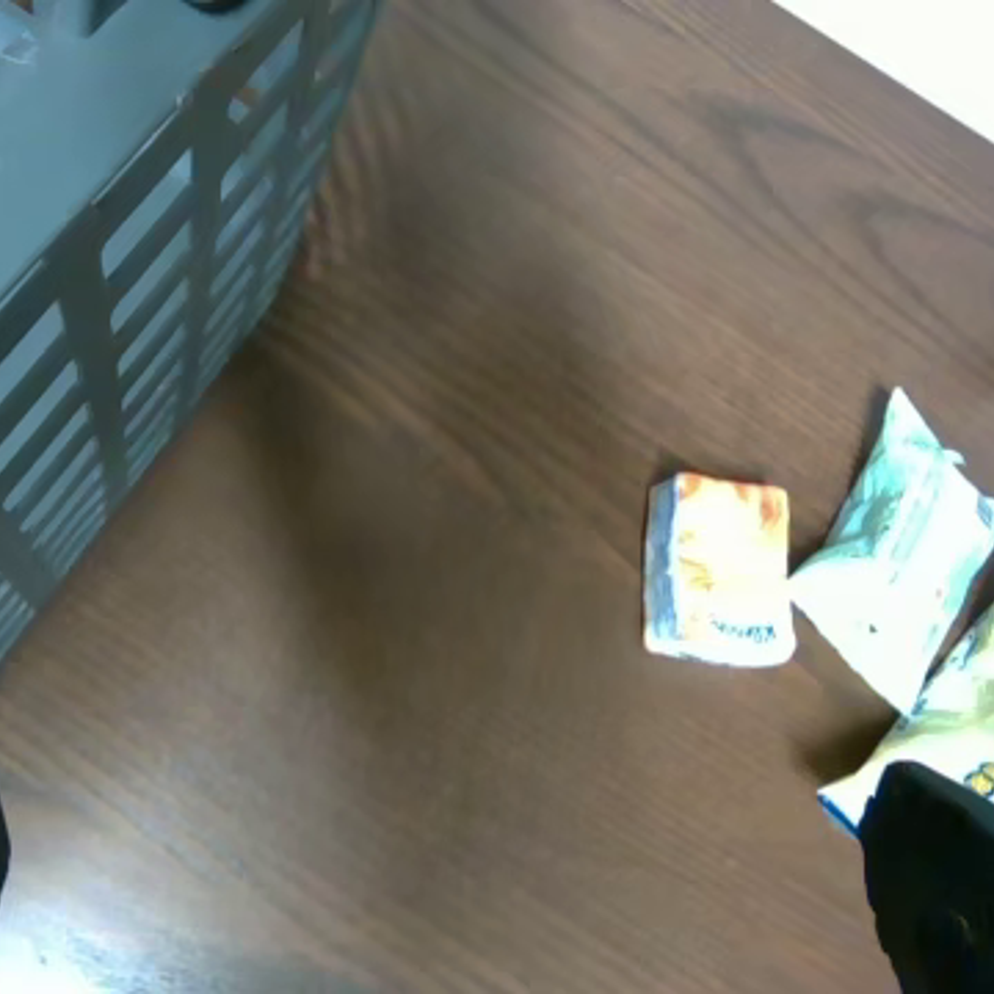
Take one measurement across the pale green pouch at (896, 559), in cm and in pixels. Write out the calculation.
Actual span ~ 10.2 cm
Endpoints: (844, 654), (955, 454)
Span in pixels = sqrt((955 - 844)**2 + (654 - 454)**2) = 229 px
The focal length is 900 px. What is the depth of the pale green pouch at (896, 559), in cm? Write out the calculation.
Distance from the camera = focal length * actual span / span in pixels = 900 * 10.2 / 229 = 40.1 cm
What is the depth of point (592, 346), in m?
0.411
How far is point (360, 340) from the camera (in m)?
0.387
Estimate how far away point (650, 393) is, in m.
0.411
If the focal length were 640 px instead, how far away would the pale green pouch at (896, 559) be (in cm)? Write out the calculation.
Distance from the camera = focal length * actual span / span in pixels = 640 * 10.2 / 229 = 28.5 cm
